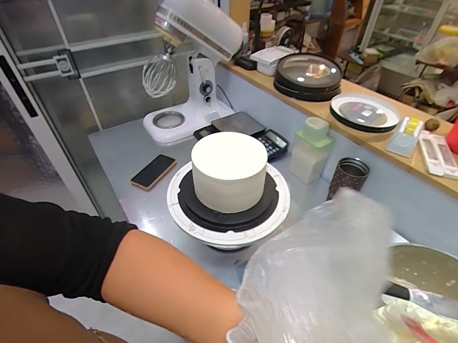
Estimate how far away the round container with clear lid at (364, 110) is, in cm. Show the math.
Edge pixels: (330, 104), (399, 122)
Actual size ~ 20.6 cm
Size in pixels = sqrt((399 - 330)**2 + (122 - 104)**2) = 71 px
Focal length ~ 250 px
Distance from the camera = focal length * actual size / size in pixels = 250 * 20.6 / 71 = 72.5 cm
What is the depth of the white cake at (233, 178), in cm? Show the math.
Edge pixels: (229, 132), (229, 213)
Actual size ~ 18.3 cm
Size in pixels = 213 - 132 = 81 px
Distance from the camera = focal length * actual size / size in pixels = 250 * 18.3 / 81 = 56.5 cm
